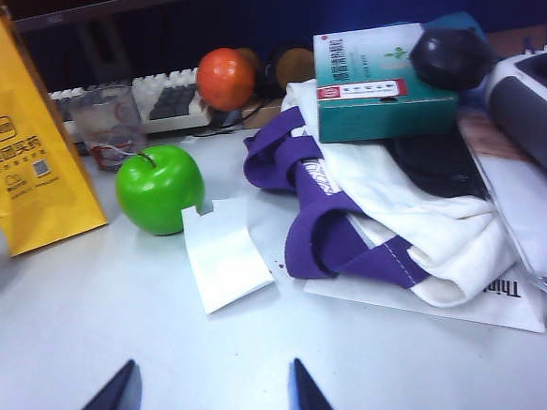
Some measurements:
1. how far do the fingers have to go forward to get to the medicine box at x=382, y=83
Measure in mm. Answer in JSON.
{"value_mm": 296}
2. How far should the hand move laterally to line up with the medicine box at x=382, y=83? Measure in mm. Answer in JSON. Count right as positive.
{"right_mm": 109}
